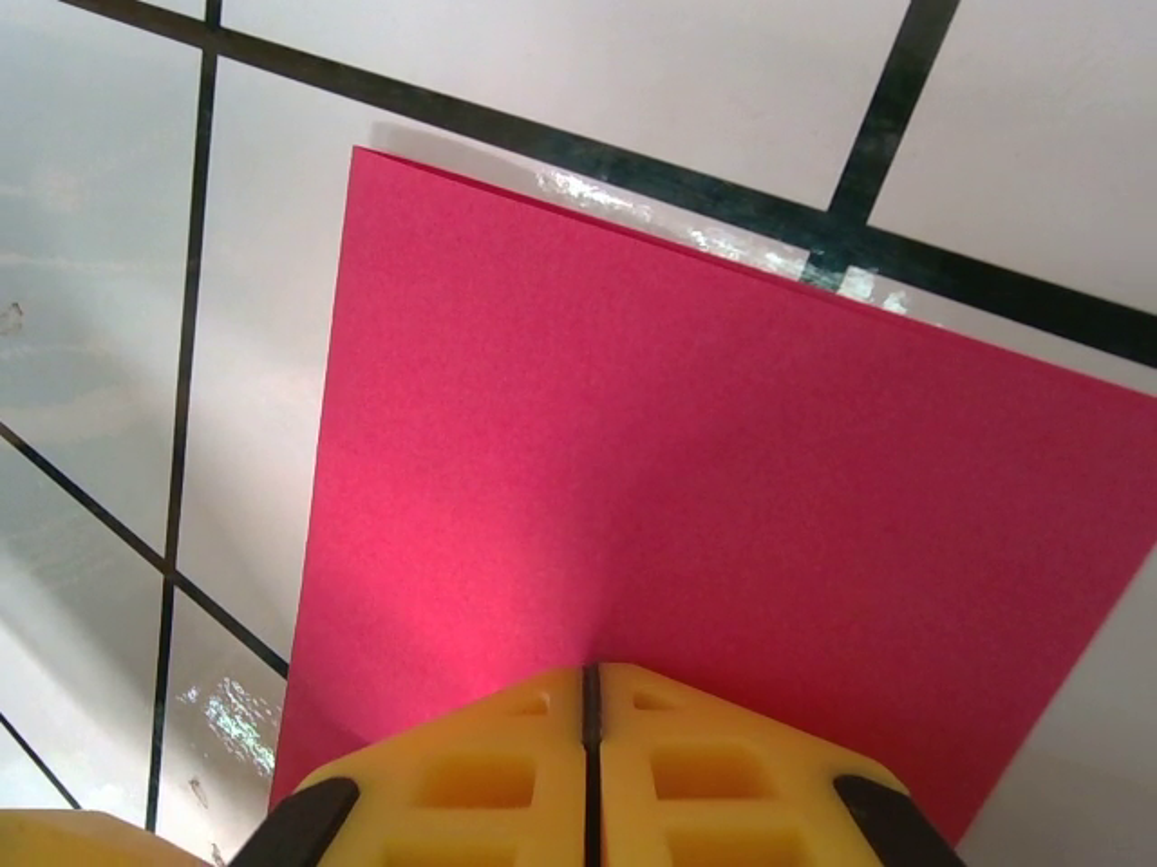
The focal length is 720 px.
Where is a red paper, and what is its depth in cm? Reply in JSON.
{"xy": [611, 443], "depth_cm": 8.4}
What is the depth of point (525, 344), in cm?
8.8
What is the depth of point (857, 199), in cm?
6.7
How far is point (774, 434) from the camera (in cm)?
7.5
